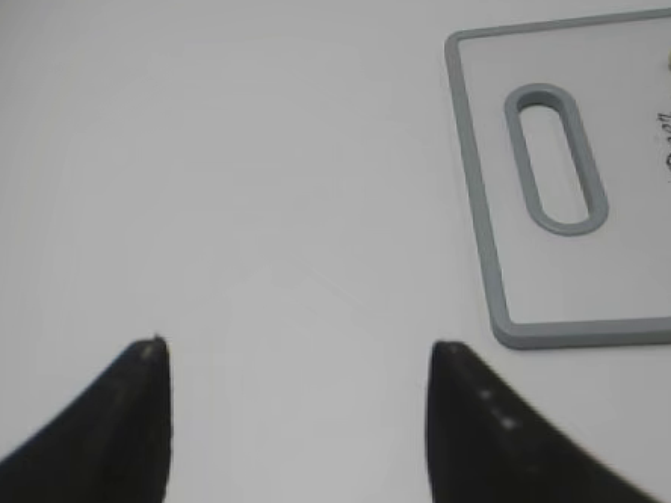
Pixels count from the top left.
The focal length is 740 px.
**Question:** Tell me how far into the scene the spot at pixel (x=510, y=381) sits, measured from the camera.
**Answer:** About 0.35 meters

**Question:** Tell me how far it is between the spot at pixel (x=194, y=165) and the spot at pixel (x=473, y=8).
**Answer:** About 0.22 meters

**Question:** How far into the scene is the spot at pixel (x=38, y=21), counting from the camera?
**Answer:** About 0.56 meters

**Question:** Say the depth of the spot at pixel (x=473, y=8).
**Answer:** About 0.51 meters

**Question:** Would you say the spot at pixel (x=275, y=449) or the spot at pixel (x=644, y=65) is farther from the camera?
**Answer:** The spot at pixel (x=644, y=65)

**Question:** What's the 3D distance the spot at pixel (x=38, y=21) to the spot at pixel (x=582, y=180)?
**Answer:** About 0.42 meters

**Question:** 0.2 meters: is the spot at pixel (x=582, y=180) farther than that from the camera? Reply YES or NO.
**Answer:** YES

**Question:** Range to the spot at pixel (x=194, y=165)?
**Answer:** About 0.45 meters

